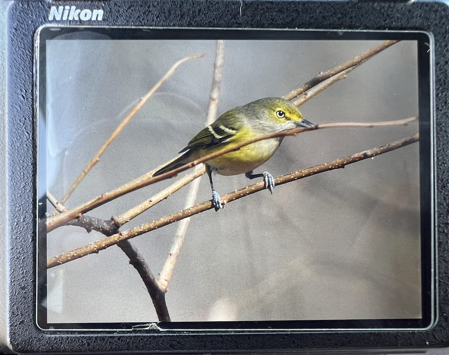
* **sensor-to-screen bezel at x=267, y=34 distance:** 0.084 m
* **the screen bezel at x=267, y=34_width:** 0.070 m
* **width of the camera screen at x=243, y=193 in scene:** 0.069 m
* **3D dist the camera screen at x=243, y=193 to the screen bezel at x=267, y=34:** 0.029 m
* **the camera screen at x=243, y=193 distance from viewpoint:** 0.083 m
